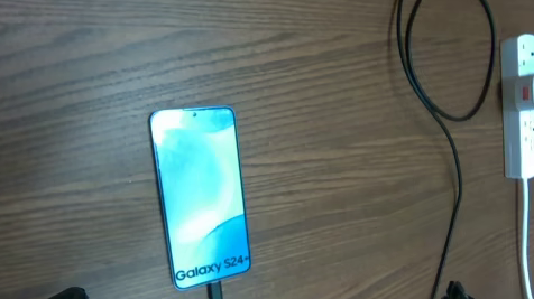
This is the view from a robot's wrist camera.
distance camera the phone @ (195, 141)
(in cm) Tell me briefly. Relative to the camera, the phone @ (195, 141) sits at a depth of 31.8cm.
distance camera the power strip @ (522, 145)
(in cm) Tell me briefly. Relative to the camera, the power strip @ (522, 145) sits at a depth of 52.5cm.
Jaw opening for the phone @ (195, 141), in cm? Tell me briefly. Edge to edge, the phone @ (195, 141) spans 7.4cm.
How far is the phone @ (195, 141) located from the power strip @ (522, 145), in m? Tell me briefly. The real-world distance between the phone @ (195, 141) and the power strip @ (522, 145) is approximately 0.479m.
